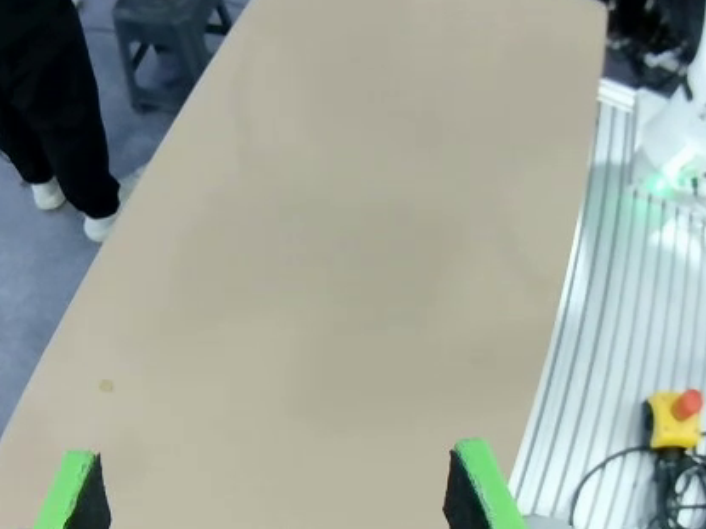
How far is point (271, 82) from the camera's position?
91.8 cm

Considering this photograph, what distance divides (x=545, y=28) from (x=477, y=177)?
35.7 cm

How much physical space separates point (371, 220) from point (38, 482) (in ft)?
1.797

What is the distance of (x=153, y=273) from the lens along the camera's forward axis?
0.779m

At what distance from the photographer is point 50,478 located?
660 mm

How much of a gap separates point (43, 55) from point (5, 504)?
91.8 centimetres

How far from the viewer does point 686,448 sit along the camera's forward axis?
2.636 feet

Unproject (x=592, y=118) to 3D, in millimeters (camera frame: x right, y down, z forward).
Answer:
(383, -231, 913)

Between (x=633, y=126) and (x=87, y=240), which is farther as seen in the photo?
(x=87, y=240)

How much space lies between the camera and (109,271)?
77.8 centimetres

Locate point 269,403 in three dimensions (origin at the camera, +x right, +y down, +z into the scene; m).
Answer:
(-0.097, 0.165, 0.714)

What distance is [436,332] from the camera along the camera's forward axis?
0.759m

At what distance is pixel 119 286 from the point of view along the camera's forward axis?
2.524ft

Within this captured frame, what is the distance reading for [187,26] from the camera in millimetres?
1626

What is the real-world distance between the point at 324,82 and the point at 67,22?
2.053 feet

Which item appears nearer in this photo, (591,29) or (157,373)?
(157,373)

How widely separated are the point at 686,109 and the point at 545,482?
25.26 inches

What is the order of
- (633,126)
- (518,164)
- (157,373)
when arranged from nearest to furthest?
(157,373) → (518,164) → (633,126)

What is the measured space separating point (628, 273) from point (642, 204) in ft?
0.463

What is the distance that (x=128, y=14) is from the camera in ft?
5.338

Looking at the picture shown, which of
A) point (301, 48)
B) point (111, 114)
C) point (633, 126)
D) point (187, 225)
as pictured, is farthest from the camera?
point (111, 114)

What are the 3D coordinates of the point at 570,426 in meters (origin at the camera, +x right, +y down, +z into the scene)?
(0.327, 0.233, 0.857)
